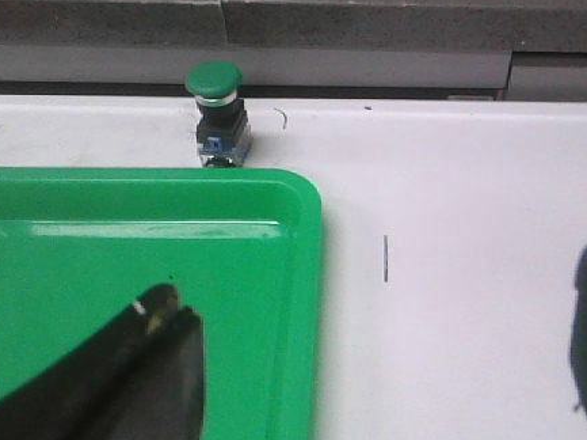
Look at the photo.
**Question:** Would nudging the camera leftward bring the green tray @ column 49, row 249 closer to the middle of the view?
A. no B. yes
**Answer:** B. yes

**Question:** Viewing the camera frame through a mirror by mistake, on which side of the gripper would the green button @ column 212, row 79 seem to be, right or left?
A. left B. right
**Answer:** B. right

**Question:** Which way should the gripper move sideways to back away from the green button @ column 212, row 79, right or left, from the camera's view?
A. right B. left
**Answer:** A. right

